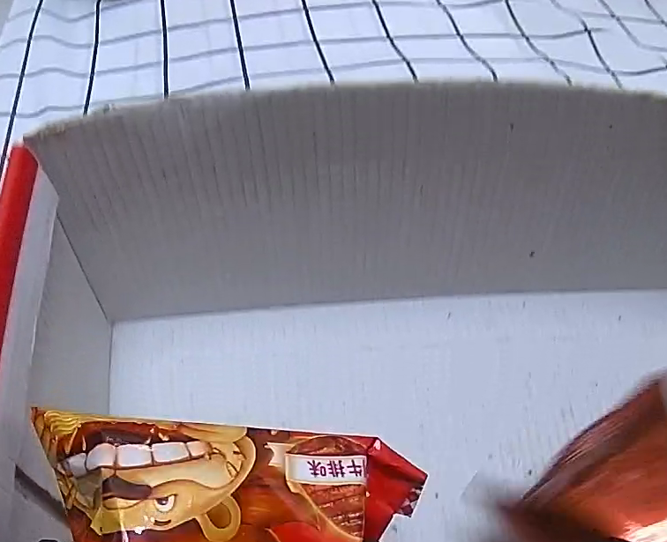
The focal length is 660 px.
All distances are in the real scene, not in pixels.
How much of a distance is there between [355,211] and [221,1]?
0.27 meters

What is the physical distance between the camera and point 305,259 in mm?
256

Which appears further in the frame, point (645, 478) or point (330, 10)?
point (330, 10)

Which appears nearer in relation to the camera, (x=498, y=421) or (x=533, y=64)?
(x=498, y=421)

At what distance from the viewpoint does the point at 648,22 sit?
0.45 meters

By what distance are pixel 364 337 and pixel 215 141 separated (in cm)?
10.6

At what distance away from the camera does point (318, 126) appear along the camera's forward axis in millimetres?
209

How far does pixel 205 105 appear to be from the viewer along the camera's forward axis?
198mm

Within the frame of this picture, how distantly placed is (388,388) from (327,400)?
2.5 cm

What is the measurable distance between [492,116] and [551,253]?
0.255 feet

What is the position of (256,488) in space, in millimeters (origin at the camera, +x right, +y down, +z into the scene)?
(-15, 43, 125)

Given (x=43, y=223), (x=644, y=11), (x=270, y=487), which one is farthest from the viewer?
(x=644, y=11)

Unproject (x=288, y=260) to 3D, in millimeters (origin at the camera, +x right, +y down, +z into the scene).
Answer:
(-17, -4, 256)

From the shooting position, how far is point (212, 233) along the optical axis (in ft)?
0.79

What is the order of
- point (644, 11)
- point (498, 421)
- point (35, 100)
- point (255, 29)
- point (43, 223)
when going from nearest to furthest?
point (43, 223) < point (498, 421) < point (35, 100) < point (255, 29) < point (644, 11)

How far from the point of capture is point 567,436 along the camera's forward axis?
24.7 centimetres

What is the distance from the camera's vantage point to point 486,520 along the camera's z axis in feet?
0.74

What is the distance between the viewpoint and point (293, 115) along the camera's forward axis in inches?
8.09

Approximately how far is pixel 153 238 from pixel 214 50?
8.12 inches

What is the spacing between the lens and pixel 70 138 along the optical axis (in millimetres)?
197

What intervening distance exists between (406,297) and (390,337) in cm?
2.0

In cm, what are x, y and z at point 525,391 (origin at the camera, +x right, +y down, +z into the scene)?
(7.9, 4.6, 25.8)

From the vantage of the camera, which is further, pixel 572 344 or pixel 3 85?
pixel 3 85
